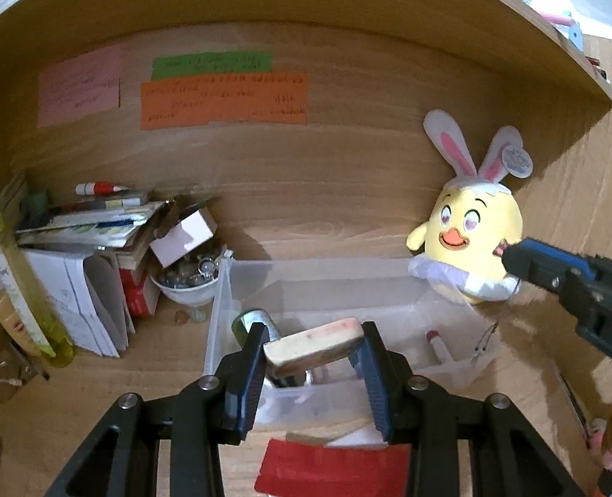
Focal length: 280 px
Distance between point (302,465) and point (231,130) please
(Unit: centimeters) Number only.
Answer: 35.3
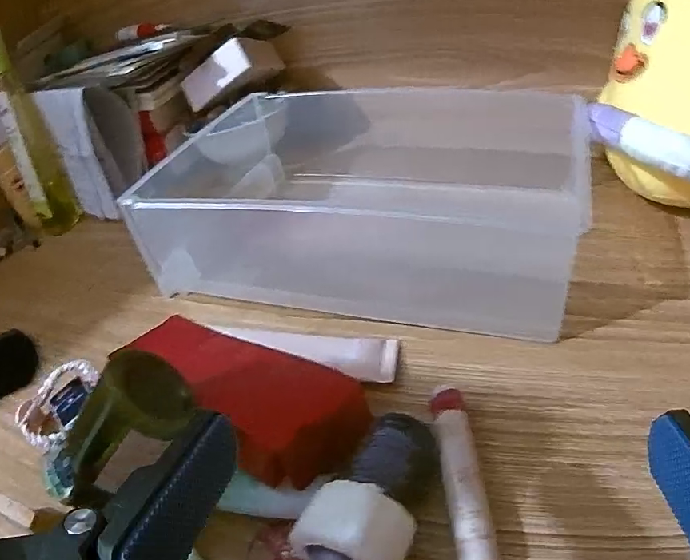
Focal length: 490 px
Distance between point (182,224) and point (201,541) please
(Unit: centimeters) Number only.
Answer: 16.6
